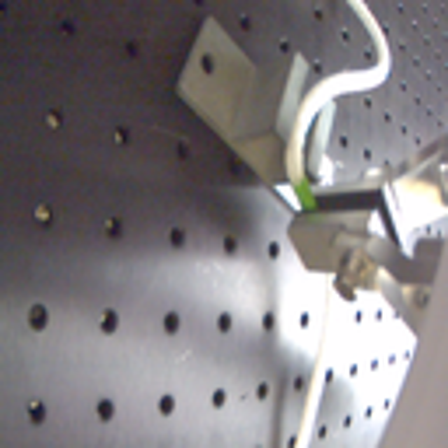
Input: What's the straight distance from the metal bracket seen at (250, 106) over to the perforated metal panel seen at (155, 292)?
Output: 2.5 inches
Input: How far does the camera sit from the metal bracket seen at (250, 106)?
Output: 5.6 inches
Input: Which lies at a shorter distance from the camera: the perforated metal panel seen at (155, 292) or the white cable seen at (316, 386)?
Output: The perforated metal panel
